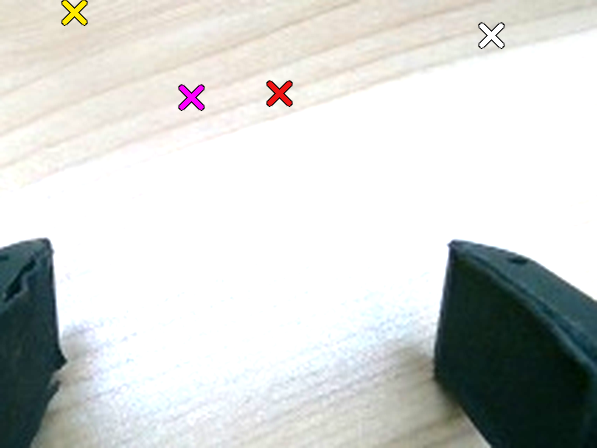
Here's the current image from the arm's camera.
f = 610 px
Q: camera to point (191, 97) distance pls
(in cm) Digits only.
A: 13.7
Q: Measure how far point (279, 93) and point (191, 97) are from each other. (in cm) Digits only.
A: 2.0
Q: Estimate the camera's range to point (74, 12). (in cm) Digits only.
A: 14.6
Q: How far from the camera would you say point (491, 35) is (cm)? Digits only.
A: 16.0
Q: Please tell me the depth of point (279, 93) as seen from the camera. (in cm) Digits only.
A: 14.1
